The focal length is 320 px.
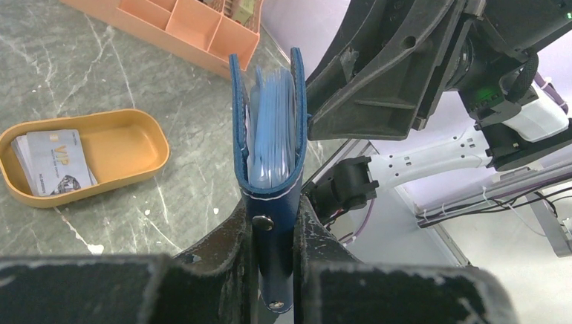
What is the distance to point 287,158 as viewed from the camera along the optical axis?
92 millimetres

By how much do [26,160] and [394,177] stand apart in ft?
1.709

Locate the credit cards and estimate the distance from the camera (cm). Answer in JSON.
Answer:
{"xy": [55, 158], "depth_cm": 40.5}

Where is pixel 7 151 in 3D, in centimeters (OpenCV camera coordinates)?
(-33.0, -1.3, 38.6)

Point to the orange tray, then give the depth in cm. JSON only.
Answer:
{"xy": [129, 143], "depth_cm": 49.2}

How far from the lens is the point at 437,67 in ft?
0.682

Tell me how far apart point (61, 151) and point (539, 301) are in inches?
52.84

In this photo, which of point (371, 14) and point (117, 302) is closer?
point (117, 302)

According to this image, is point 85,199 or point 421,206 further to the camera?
point 421,206

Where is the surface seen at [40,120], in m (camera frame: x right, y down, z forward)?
(-0.333, -0.057, 0.439)

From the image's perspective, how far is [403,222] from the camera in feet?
2.699

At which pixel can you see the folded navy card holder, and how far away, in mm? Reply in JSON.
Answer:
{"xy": [270, 128], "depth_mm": 97}

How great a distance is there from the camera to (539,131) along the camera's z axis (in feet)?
1.413

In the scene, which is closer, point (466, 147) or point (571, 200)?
point (466, 147)

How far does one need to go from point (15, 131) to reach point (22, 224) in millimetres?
110

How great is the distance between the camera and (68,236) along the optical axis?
403 millimetres

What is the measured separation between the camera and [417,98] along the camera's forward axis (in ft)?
0.675

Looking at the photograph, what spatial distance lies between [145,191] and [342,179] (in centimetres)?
32.4

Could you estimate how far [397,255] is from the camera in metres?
0.755

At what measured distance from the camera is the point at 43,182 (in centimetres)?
38.8
